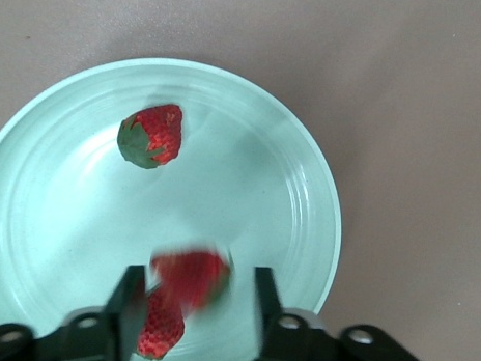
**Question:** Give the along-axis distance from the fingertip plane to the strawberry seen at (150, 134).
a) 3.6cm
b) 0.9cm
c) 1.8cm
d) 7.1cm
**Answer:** a) 3.6cm

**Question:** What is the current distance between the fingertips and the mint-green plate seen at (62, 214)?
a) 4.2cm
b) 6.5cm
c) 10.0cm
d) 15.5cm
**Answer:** c) 10.0cm

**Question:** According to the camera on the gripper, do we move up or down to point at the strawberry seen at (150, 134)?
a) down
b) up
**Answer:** b) up

